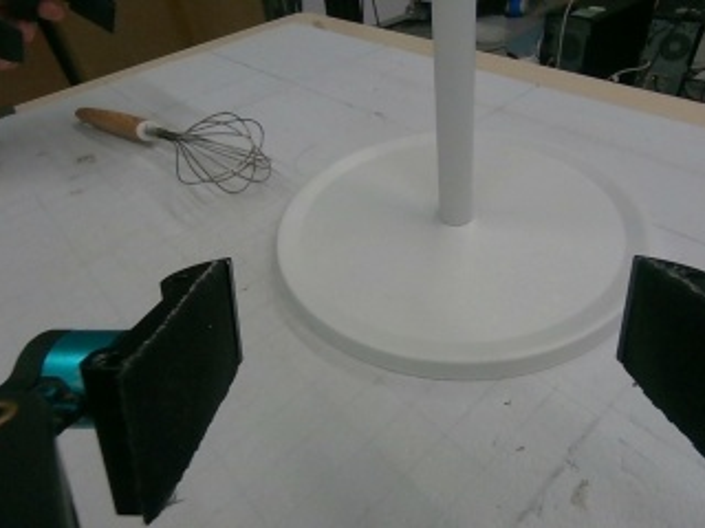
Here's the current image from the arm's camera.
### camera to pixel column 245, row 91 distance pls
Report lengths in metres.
roughly 0.493 metres

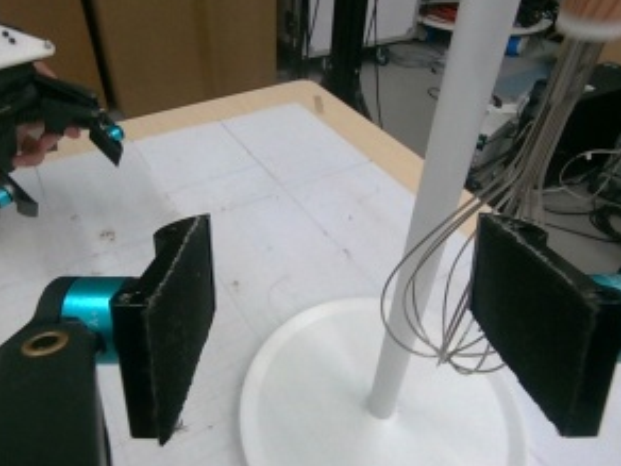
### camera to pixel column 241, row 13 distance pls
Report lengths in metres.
roughly 1.909 metres

